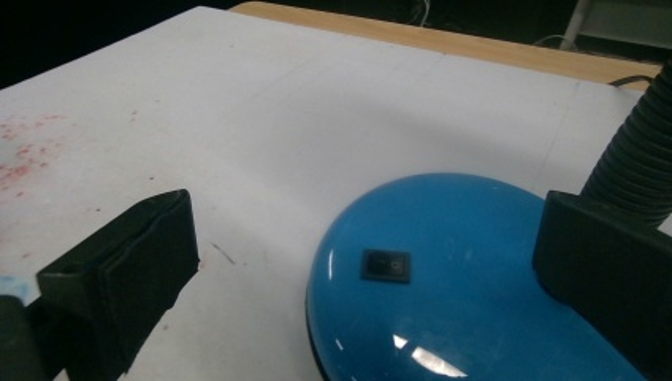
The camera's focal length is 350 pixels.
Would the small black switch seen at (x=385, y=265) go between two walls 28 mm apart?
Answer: Yes.
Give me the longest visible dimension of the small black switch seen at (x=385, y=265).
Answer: 20 mm.
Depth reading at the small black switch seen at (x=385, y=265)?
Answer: 153 mm.
